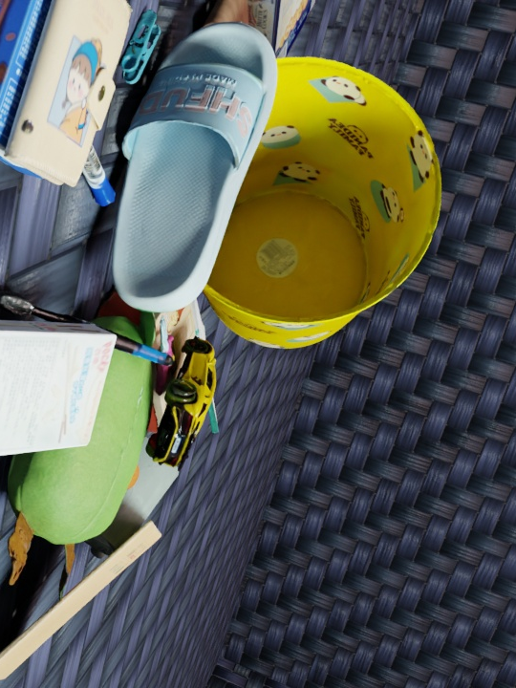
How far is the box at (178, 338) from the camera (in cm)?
85.4
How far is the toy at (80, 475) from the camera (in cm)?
71.8
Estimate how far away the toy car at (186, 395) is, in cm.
76.9
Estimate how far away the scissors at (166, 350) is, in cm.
73.1
